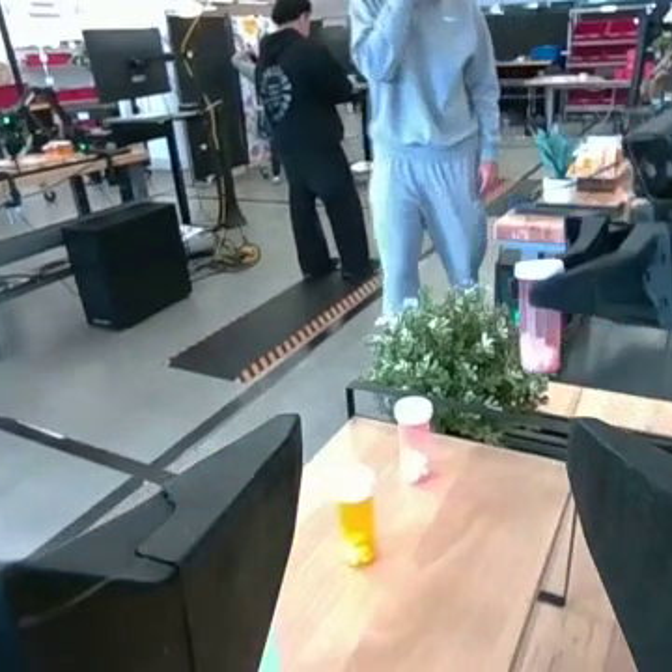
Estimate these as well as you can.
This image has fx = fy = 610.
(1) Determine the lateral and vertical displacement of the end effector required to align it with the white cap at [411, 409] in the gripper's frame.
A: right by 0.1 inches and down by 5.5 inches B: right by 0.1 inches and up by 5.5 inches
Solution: A
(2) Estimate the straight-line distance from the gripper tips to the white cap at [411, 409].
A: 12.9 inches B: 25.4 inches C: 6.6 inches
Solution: A
